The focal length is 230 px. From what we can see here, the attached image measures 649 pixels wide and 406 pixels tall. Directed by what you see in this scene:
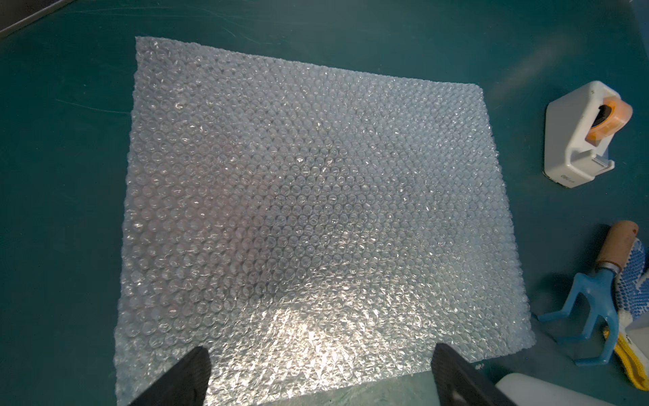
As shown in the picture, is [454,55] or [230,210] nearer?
[230,210]

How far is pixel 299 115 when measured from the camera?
0.227 metres

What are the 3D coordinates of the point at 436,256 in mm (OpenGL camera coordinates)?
(118, -46, -233)

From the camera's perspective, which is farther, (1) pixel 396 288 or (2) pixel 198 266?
(1) pixel 396 288

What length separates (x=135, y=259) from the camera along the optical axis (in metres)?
0.176

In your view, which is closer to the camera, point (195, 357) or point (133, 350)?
point (195, 357)

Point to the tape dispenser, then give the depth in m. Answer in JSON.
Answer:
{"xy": [575, 140], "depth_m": 0.273}

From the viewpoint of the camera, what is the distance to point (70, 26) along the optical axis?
0.649 ft

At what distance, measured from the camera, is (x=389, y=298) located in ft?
0.703

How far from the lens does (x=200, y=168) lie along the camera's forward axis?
0.647 feet

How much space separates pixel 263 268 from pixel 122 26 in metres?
0.243

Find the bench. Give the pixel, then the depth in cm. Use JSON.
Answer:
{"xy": [63, 176], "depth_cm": 17.7}

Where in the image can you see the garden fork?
[597, 298]

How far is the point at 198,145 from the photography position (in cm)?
20.0

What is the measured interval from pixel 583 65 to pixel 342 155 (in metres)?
0.435

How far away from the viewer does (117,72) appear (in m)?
0.198

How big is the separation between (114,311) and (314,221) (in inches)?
6.50

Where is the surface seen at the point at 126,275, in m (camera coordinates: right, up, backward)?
(-0.149, -0.047, -0.173)

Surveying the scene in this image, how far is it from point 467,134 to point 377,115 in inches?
4.64

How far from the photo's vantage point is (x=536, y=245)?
26.9 centimetres

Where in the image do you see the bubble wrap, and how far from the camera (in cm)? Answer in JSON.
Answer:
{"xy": [298, 210], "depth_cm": 21.1}
